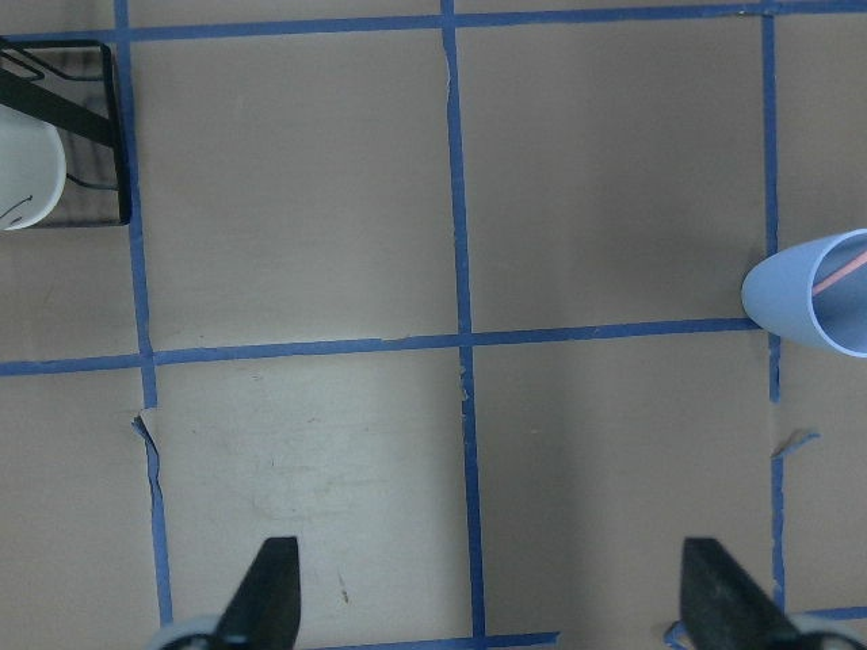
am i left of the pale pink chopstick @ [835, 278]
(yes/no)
Yes.

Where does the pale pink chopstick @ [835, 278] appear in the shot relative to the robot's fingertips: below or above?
In the shot, the pale pink chopstick @ [835, 278] is above the robot's fingertips.

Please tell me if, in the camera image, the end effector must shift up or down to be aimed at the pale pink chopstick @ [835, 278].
Up, in the image.

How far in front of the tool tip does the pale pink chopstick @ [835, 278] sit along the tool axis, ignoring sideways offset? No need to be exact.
Around 28 centimeters forward.

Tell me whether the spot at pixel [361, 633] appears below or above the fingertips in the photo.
In the photo, the spot at pixel [361, 633] is below the fingertips.

